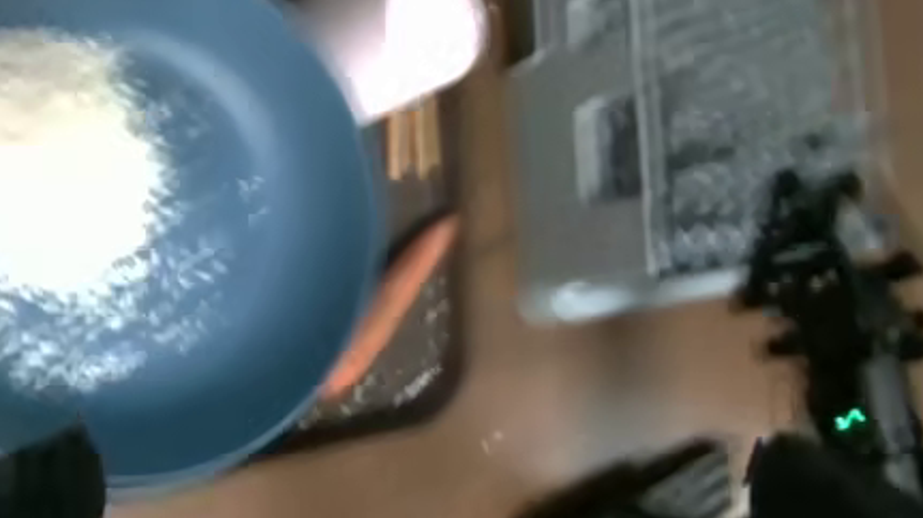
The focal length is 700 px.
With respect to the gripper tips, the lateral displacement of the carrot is 0.9 cm left.
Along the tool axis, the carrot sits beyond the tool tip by 25.4 cm.
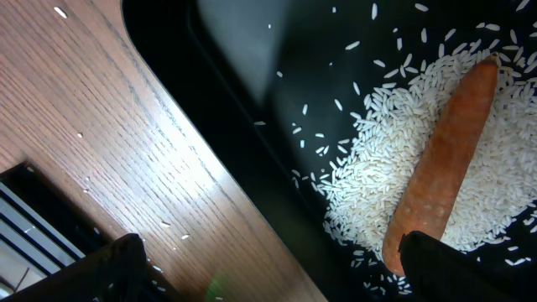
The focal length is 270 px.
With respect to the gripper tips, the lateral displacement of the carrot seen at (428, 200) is 8.6 cm right.
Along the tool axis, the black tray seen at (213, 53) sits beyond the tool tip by 8.4 cm.
